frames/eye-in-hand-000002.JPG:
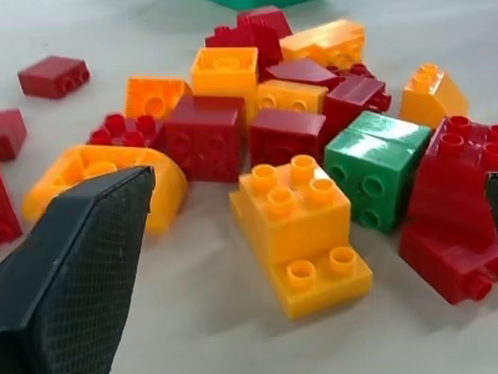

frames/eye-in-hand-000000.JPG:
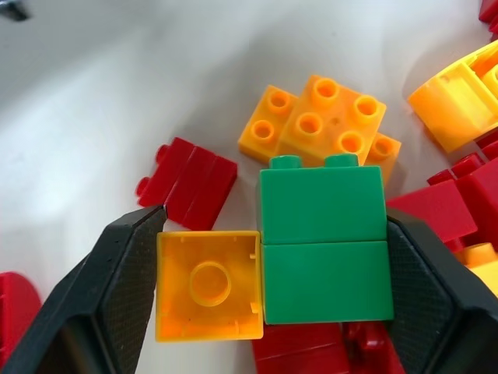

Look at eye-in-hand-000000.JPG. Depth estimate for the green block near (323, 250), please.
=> Roughly 0.081 m
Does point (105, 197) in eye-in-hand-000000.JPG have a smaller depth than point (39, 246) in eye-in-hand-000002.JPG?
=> No
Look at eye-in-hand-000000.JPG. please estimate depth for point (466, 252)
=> Roughly 0.095 m
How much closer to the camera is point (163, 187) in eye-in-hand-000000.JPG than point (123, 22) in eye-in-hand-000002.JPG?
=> 0.318 m
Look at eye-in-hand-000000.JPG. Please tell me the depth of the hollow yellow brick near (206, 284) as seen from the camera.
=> Roughly 0.087 m
